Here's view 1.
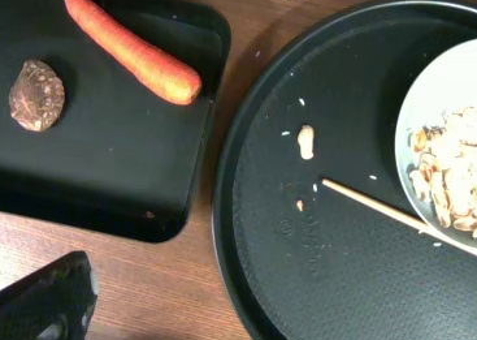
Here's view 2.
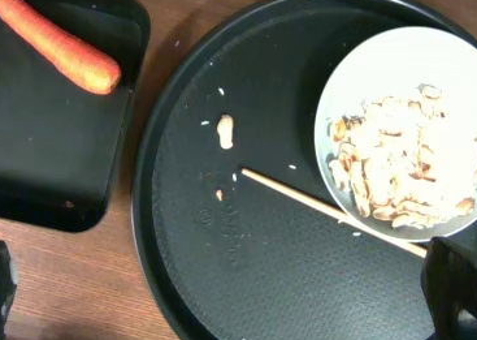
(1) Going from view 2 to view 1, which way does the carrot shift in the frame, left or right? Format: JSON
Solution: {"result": "right"}
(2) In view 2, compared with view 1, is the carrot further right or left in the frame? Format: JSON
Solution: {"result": "left"}
